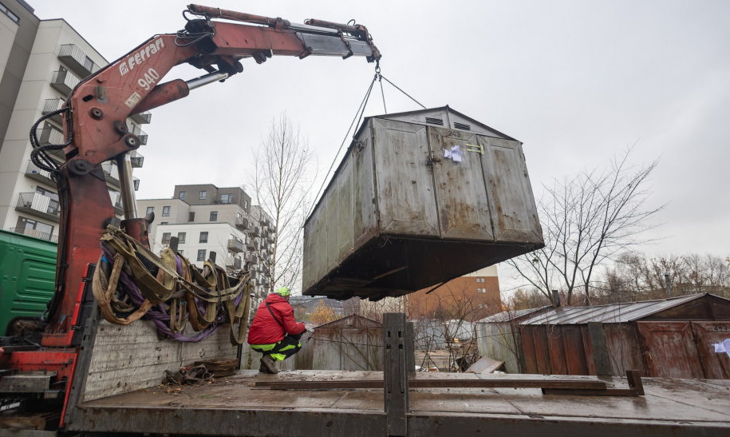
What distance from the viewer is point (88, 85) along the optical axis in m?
4.88

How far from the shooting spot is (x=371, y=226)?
4.58m

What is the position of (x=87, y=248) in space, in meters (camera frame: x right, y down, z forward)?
(-3.45, 0.37, 4.37)

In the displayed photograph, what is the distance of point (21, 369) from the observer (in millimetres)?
3334

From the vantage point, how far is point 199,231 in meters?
44.8

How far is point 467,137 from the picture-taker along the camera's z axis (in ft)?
17.5

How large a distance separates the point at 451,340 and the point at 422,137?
23.0 feet

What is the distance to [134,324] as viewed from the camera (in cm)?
348

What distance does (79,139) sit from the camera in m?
4.62

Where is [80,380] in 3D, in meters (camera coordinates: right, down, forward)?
(-2.25, 1.28, 2.78)

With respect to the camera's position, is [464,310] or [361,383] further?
[464,310]

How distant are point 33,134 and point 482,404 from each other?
6.57 metres

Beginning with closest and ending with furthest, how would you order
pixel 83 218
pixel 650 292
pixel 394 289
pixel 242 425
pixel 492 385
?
pixel 242 425 → pixel 492 385 → pixel 83 218 → pixel 394 289 → pixel 650 292

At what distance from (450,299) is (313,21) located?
2659cm

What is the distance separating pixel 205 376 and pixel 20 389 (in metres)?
1.70

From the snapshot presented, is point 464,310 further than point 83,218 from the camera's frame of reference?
Yes

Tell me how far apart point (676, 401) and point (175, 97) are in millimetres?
7512

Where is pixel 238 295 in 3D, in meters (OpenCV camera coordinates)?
(-1.92, 1.16, 5.37)

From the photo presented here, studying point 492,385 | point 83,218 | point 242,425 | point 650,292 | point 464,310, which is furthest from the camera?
point 650,292

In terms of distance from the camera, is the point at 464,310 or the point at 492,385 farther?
the point at 464,310

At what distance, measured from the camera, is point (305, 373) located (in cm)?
508

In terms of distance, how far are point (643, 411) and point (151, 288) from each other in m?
4.30

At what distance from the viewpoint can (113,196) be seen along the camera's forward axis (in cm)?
3009
